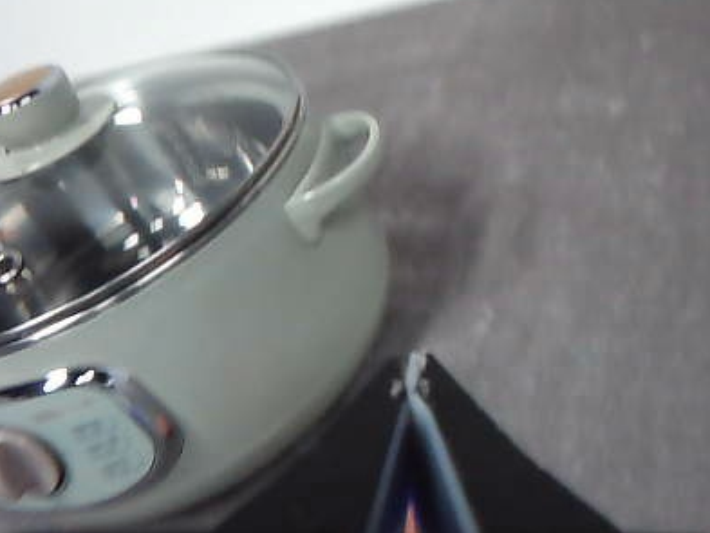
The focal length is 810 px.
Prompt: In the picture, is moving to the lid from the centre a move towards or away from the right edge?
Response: Away from

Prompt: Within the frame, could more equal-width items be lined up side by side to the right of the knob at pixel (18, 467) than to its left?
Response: Yes

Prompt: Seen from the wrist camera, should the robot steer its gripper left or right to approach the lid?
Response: Left

